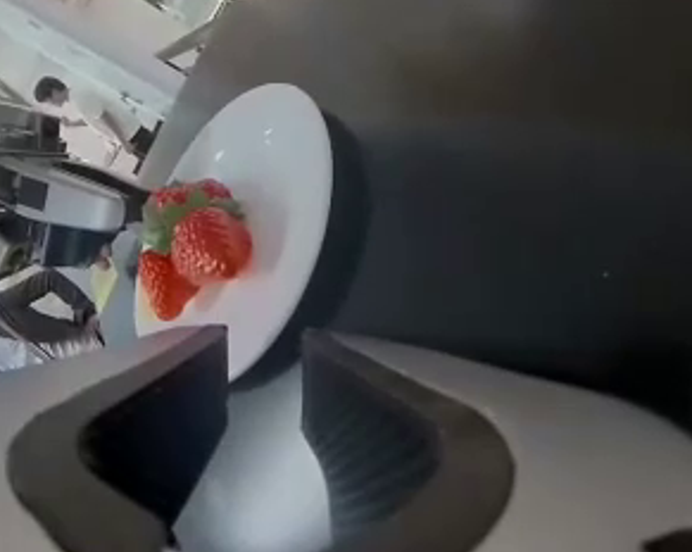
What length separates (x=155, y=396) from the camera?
0.248ft

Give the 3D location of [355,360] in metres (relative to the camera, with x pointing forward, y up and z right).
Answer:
(0.096, -0.021, 0.003)

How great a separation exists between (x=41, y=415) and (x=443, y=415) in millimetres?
75

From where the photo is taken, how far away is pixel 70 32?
117.3 centimetres

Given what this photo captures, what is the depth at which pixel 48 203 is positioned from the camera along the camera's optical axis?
0.598 ft

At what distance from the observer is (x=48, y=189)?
0.590 ft

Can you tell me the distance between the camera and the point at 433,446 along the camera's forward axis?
69mm

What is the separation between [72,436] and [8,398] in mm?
20

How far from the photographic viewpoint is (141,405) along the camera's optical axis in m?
0.071

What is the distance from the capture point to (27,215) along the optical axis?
184mm

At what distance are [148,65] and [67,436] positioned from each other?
210.9 cm

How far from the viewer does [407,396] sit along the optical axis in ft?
0.262

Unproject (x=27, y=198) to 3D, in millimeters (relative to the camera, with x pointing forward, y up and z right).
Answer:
(179, 37, -209)
